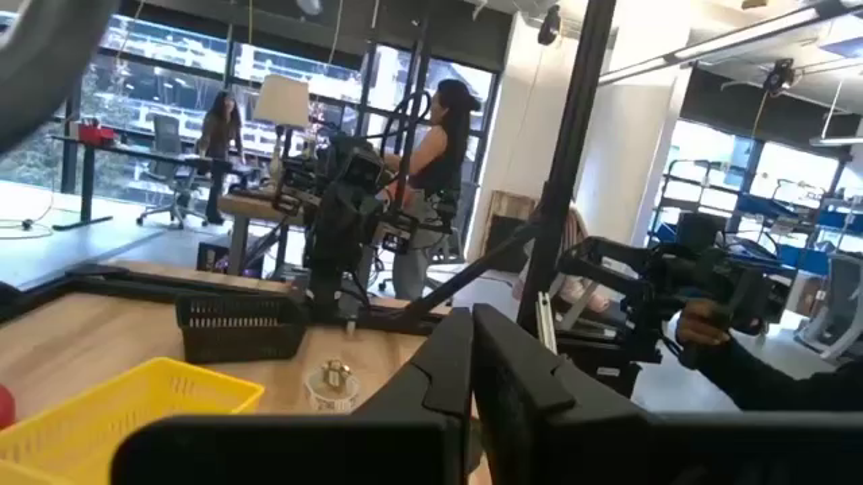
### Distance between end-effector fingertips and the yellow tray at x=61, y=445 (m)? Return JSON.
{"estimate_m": 0.367}

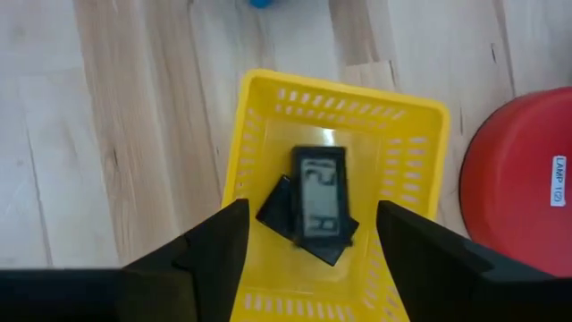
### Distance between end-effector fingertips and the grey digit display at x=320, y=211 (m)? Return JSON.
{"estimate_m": 0.070}

